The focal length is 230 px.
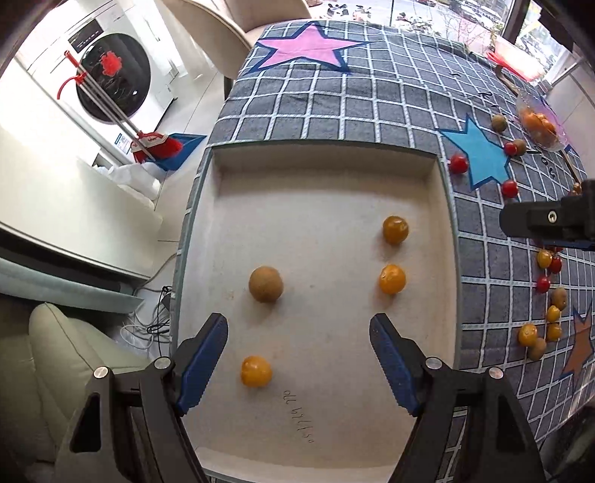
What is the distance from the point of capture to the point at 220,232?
20.2 cm

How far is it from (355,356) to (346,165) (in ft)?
0.55

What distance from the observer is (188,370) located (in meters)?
0.07

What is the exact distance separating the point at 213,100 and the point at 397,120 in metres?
1.24

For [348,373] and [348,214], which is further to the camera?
[348,214]

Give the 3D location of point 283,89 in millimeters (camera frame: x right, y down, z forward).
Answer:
(-18, -200, 259)

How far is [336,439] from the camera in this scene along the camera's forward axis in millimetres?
138

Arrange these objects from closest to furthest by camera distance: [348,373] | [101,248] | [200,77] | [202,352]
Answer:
[202,352] → [348,373] → [101,248] → [200,77]

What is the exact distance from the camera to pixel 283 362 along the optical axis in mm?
162

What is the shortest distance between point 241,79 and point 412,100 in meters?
0.24

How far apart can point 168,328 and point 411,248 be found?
85.1 centimetres

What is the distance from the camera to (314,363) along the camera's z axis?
160mm

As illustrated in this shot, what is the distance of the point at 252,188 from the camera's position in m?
0.21

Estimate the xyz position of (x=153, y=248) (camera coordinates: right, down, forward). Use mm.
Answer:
(-586, 21, 816)

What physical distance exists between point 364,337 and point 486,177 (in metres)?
0.23

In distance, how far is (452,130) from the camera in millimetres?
221

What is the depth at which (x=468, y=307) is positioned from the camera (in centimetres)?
16.1

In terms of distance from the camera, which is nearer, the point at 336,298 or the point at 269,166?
the point at 336,298

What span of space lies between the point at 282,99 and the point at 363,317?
0.26m

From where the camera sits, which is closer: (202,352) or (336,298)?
(202,352)

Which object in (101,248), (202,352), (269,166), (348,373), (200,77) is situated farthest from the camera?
(200,77)

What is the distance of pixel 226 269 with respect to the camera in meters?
0.19

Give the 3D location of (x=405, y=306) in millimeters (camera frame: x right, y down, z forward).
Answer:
(87, 52, 167)
